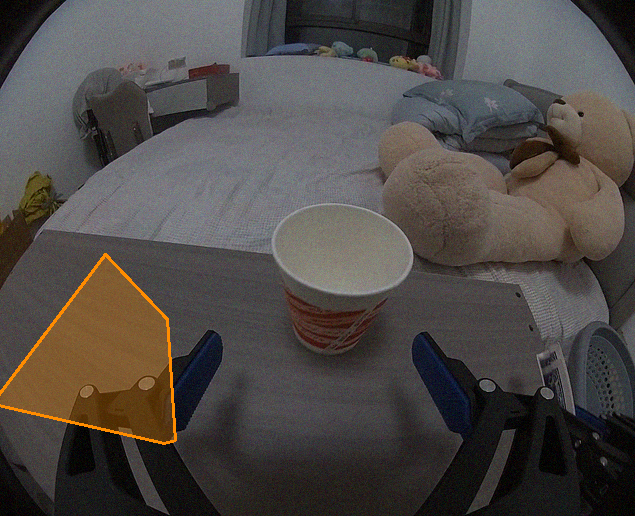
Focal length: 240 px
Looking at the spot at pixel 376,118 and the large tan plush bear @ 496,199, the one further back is the spot at pixel 376,118.
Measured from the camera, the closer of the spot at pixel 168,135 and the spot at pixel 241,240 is the spot at pixel 241,240.
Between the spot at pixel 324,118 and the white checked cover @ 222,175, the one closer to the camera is the white checked cover @ 222,175.
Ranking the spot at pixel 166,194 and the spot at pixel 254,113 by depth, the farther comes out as the spot at pixel 254,113.
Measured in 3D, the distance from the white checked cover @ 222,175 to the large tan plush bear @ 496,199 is 62 cm.
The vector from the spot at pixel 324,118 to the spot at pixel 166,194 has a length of 99 cm.
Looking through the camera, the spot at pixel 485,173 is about 54 cm away.
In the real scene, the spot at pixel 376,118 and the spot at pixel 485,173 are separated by 106 cm, point to point.
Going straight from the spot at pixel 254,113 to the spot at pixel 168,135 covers 52 cm.
